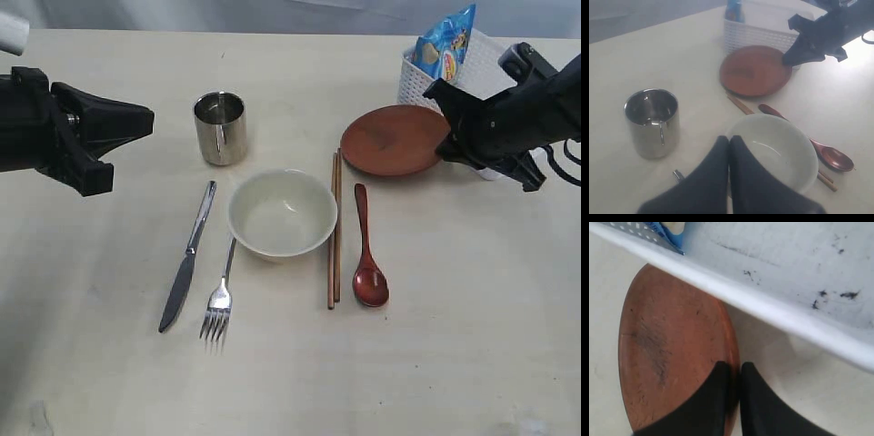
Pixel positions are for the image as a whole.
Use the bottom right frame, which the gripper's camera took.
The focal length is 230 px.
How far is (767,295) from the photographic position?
0.529ft

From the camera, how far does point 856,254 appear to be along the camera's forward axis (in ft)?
0.449

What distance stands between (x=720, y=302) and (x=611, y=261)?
0.173 meters

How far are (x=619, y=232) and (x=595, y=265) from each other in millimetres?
137

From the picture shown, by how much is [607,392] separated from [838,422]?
0.216 meters

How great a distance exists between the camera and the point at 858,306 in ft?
0.448

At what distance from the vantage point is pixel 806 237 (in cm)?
15.0

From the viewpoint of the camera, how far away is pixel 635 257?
0.224m

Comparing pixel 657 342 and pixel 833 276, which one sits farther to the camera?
pixel 657 342

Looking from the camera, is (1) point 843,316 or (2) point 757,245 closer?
(1) point 843,316

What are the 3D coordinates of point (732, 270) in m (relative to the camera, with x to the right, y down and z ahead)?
(0.001, -0.045, 0.174)

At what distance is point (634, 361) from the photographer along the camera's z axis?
20.0cm

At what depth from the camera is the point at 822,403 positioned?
0.145 metres

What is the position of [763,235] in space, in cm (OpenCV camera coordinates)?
(2.3, -6.7, 16.3)

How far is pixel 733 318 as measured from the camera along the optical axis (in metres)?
0.174

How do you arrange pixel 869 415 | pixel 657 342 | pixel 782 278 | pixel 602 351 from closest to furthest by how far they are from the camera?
pixel 869 415 → pixel 782 278 → pixel 657 342 → pixel 602 351
